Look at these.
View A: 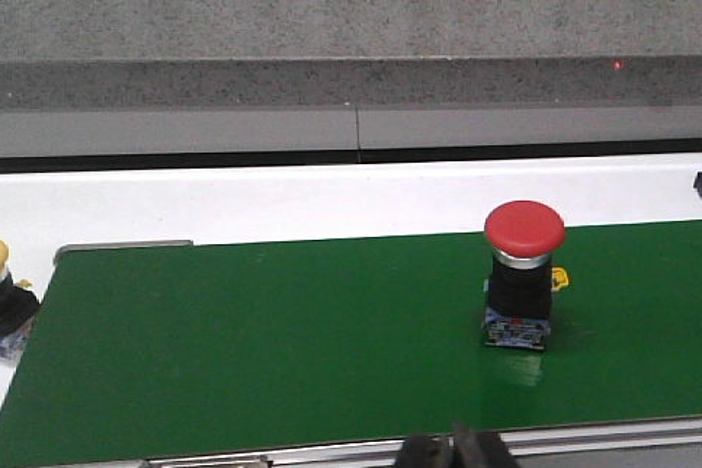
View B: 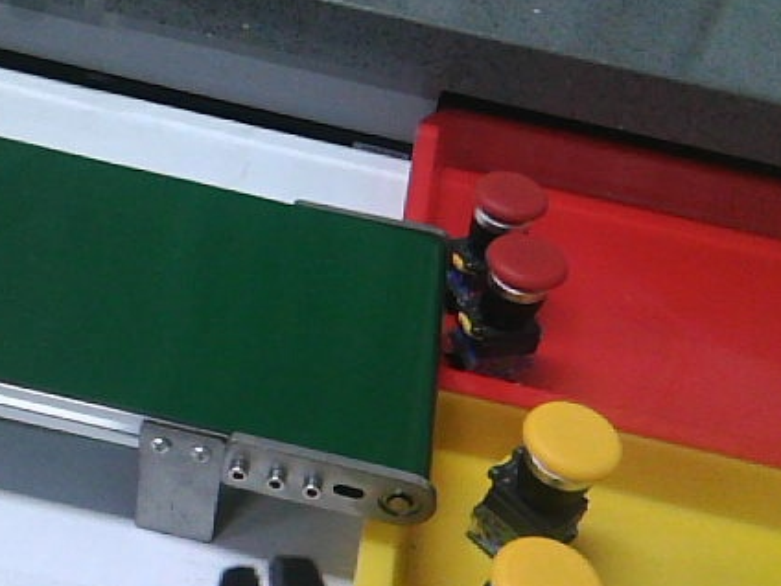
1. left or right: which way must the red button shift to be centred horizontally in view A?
left
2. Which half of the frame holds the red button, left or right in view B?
right
